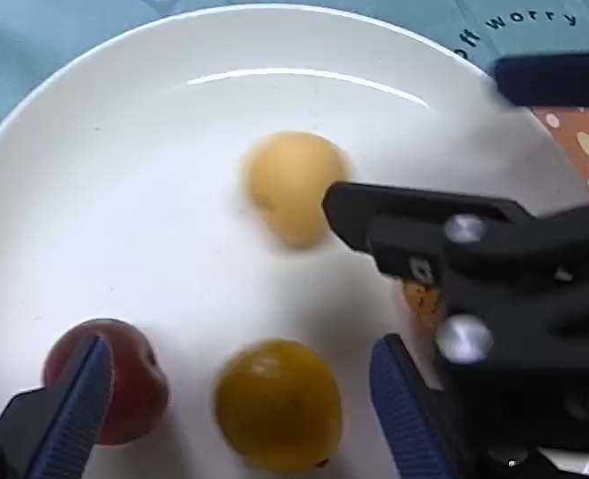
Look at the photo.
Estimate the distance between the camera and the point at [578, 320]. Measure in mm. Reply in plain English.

I'd say 70 millimeters.

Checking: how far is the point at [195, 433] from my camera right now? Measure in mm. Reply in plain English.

Its depth is about 176 millimeters.

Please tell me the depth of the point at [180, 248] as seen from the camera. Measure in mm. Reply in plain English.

206 millimeters or so.

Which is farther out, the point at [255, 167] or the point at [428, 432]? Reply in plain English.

It's the point at [255, 167].

